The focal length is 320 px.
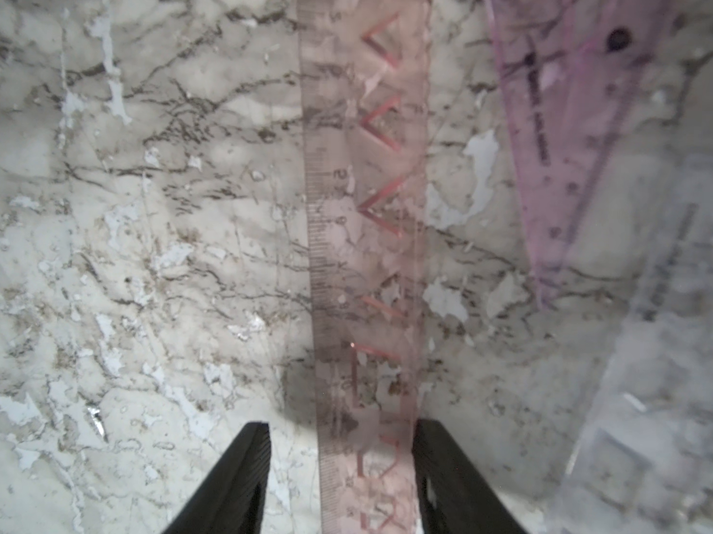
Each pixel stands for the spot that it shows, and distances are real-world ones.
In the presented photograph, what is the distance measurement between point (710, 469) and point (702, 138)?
7.8 centimetres

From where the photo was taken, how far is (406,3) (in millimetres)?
75

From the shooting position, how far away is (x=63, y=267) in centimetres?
10.5

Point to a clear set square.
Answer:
(670, 348)

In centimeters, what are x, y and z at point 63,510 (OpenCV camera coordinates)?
(-12.8, 9.9, 13.4)

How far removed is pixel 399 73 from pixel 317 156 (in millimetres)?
27

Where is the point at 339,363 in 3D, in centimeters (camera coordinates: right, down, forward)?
(-0.5, 2.7, 9.9)

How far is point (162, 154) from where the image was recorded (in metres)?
0.09

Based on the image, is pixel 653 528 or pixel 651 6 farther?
pixel 653 528

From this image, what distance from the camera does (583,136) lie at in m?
0.08

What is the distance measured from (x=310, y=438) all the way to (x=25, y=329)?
0.12 m

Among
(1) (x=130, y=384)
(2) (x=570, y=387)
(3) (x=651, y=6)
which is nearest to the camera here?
(3) (x=651, y=6)

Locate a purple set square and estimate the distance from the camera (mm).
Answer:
[569, 123], 77 mm

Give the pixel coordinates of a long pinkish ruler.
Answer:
(364,222)

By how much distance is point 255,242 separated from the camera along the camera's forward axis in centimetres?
9.4

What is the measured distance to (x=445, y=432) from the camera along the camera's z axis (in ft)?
0.29

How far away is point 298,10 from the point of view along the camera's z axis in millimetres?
78

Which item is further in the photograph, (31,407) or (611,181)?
(31,407)

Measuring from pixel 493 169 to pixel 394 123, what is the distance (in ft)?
0.09

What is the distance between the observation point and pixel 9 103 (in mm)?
94
